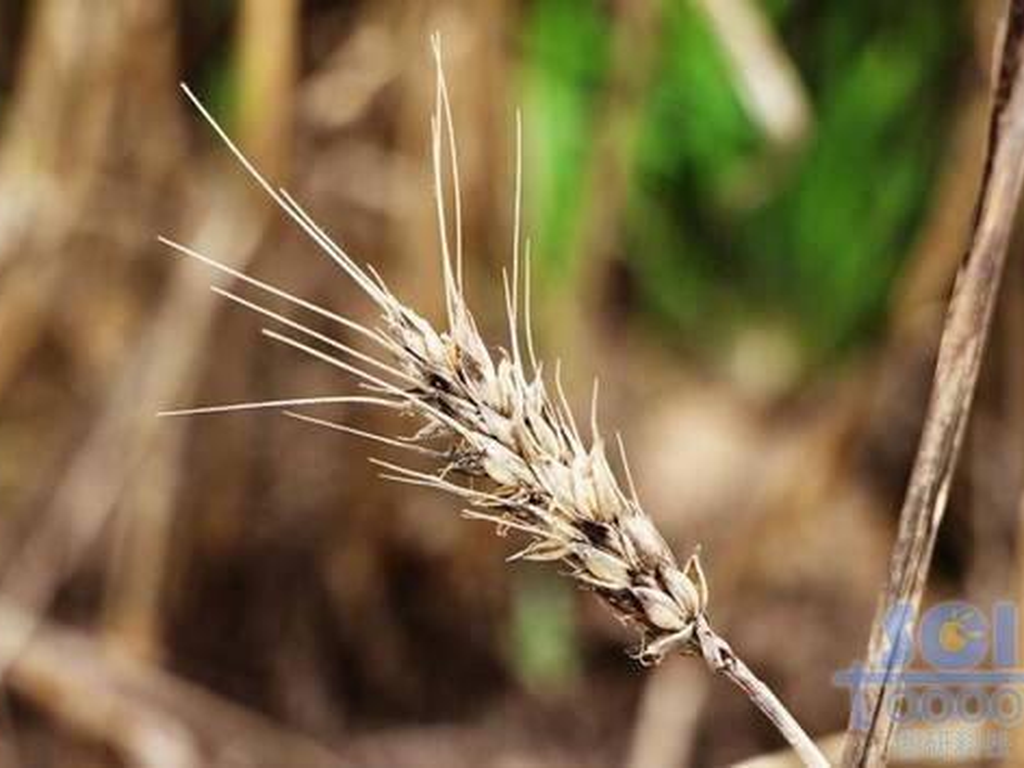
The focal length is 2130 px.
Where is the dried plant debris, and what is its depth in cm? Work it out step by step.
Position in the image: (495, 424)
Endpoints: (187, 90), (717, 662)
Size in the image = sqrt((717 - 187)^2 + (662 - 90)^2) = 780 px
True size ≈ 13.0 cm
Depth = focal length * true size / size in the image = 2130 * 13.0 / 780 = 35.5 cm
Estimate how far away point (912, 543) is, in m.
0.37
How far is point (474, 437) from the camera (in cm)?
35.1
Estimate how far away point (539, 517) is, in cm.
35.5
